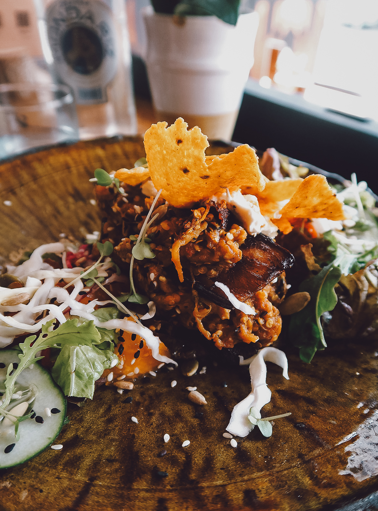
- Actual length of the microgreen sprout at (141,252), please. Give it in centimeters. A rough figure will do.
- It comes to about 6 cm.
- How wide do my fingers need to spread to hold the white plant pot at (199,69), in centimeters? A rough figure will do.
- roughly 12 cm
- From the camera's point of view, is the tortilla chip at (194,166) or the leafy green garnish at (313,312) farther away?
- It would be the leafy green garnish.
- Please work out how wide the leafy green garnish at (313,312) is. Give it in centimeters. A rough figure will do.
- Somewhere near 2 cm.
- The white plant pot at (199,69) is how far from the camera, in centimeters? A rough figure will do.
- Its depth is about 46 cm.
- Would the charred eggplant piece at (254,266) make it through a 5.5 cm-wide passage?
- Yes.
